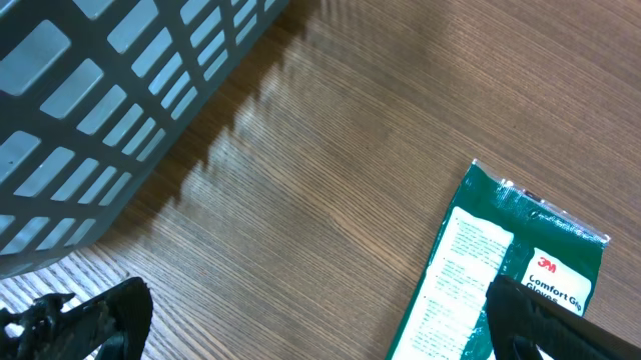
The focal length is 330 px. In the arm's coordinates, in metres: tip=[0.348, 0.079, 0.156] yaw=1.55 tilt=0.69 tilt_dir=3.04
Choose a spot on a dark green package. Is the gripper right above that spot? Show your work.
Dark green package: at (508, 235)
Spot straight below the gripper: (305, 270)
Error right in the picture ≈ 0.166 m
Error up in the picture ≈ 0.028 m
Picture right, in the arm's axes = (cos(yaw), sin(yaw)) = (cos(1.55), sin(1.55)) = (0.021, 1.000)
Picture up, in the arm's axes = (-sin(yaw), cos(yaw)) = (-1.000, 0.021)
Move = error right × picture right + error up × picture up = 0.166 × (0.021, 1.000) + 0.028 × (-1.000, 0.021) = (-0.025, 0.167) m
Goal = tip + move = (0.348, 0.079) + (-0.025, 0.167) = (0.323, 0.246) m
Distance to move = √((-0.025)² + 0.167²) = 0.169 m
Lined up (within 0.02 m)? 0.169 ≥ 0.02, so no
